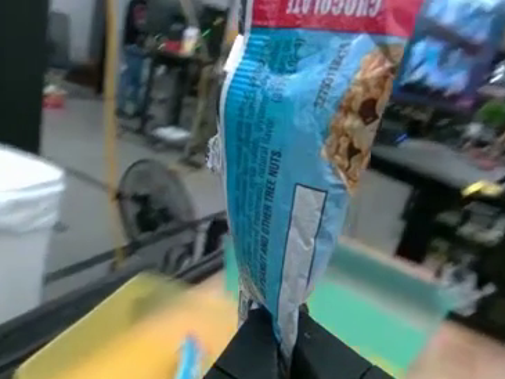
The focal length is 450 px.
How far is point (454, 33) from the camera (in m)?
1.194
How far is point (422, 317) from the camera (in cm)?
61.3
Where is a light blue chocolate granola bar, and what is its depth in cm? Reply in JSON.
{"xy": [303, 145], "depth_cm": 8.2}
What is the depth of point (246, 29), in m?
0.086
